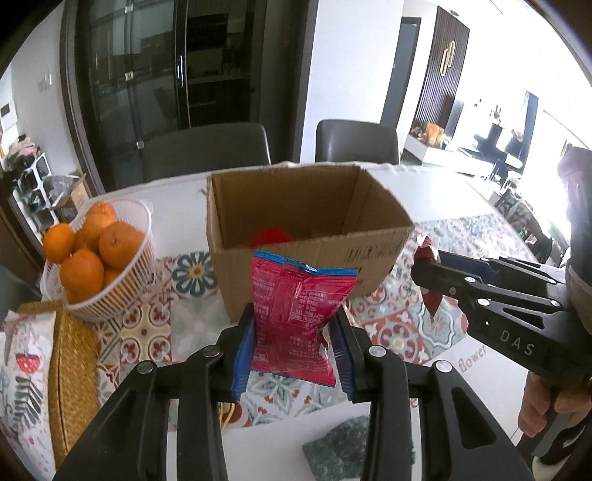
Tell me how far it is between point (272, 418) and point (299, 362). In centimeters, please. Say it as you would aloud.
nineteen centimetres
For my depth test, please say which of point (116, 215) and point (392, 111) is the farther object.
point (392, 111)
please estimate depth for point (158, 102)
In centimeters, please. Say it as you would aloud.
one hundred centimetres
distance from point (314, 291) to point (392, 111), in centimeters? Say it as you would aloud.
three hundred forty-three centimetres
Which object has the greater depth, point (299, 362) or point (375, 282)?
point (375, 282)
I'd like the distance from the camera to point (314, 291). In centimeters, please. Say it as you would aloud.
ten centimetres
